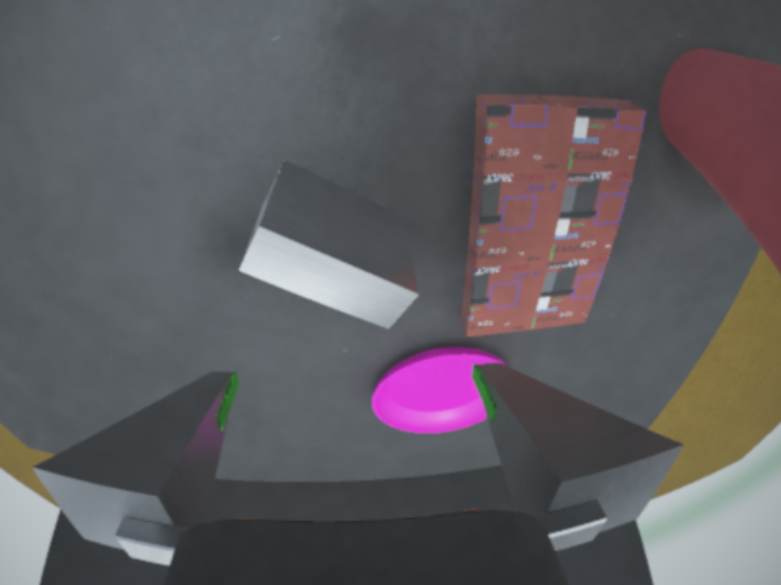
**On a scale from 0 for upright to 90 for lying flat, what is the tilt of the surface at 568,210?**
Around 90°.

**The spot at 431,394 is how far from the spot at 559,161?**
Around 0.213 metres.

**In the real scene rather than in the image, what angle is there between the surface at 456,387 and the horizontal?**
Around 0°.

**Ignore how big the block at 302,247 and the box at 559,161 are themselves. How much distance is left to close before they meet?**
Around 0.036 metres.

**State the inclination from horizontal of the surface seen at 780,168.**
Around 83°.

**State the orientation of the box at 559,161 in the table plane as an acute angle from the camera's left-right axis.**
Around 88°.

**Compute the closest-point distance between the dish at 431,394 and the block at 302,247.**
Around 0.083 metres.

